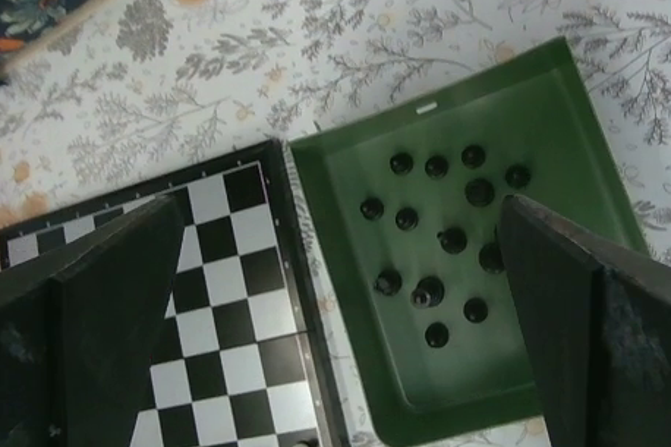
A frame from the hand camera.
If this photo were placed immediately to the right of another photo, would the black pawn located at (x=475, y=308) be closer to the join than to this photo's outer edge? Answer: No.
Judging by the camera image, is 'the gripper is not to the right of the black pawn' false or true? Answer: True.
